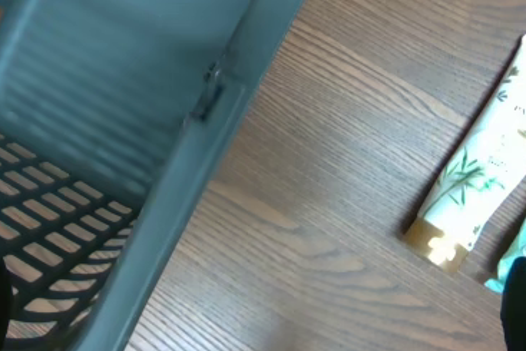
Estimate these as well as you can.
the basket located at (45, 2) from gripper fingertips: 17.6in.
